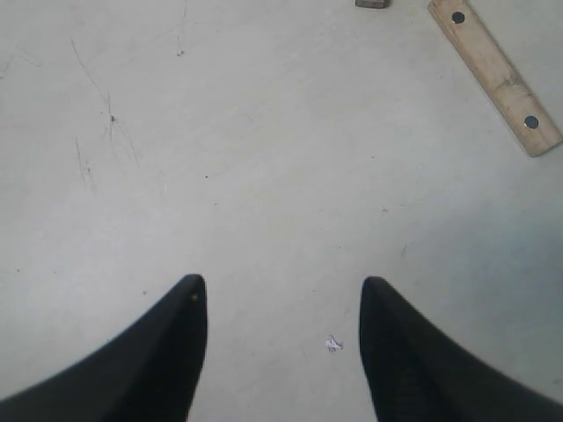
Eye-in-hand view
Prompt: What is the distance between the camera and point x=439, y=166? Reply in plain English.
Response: Roughly 25.3 cm.

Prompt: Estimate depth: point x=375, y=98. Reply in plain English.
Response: About 26.2 cm from the camera.

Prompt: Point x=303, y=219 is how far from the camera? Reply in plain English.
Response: It's about 25.7 cm away.

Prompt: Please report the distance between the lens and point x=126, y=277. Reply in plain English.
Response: Depth: 26.2 cm.

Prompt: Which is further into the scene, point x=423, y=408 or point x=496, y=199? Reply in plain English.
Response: Point x=496, y=199 sits farther back.

